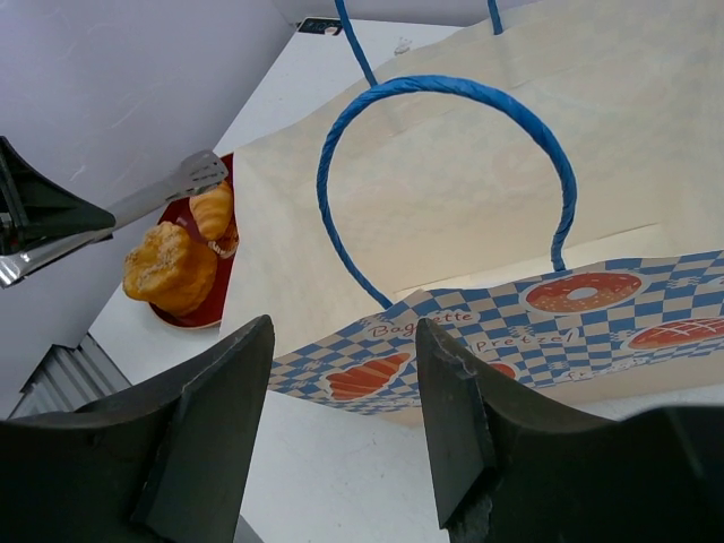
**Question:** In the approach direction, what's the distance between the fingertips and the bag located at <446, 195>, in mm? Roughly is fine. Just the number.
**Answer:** 186

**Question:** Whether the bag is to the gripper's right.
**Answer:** yes

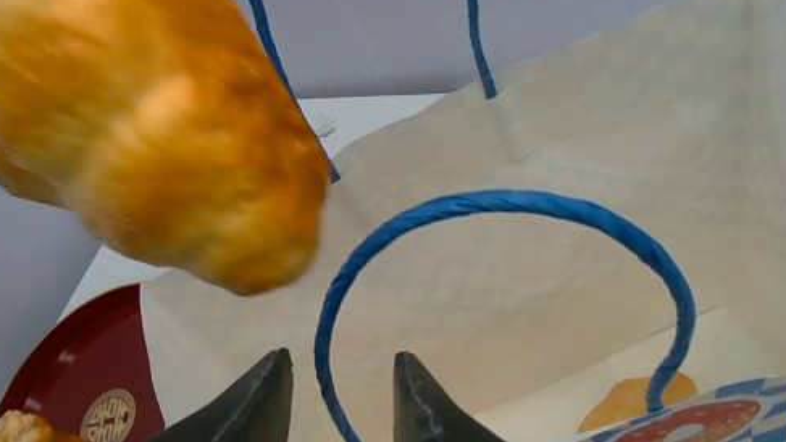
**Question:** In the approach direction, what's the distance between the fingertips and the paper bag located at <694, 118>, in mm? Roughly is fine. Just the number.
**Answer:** 177

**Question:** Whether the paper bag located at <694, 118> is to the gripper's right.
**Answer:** yes

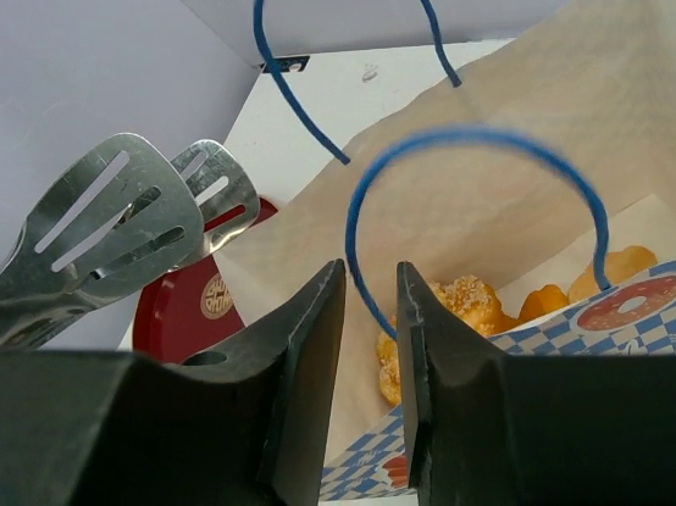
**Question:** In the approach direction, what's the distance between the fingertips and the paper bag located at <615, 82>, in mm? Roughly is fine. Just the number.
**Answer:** 182

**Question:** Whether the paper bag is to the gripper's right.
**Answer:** yes

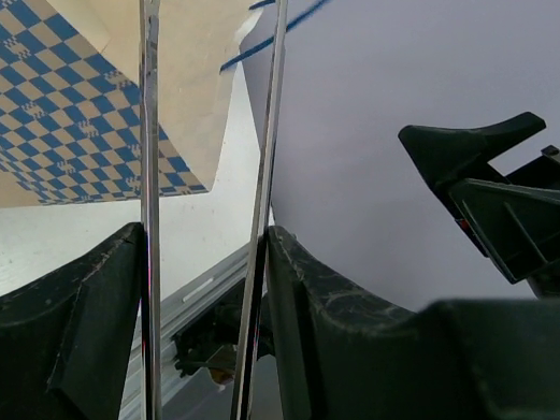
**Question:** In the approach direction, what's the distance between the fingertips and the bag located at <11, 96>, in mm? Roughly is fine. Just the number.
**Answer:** 103

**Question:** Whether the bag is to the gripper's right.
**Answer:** no

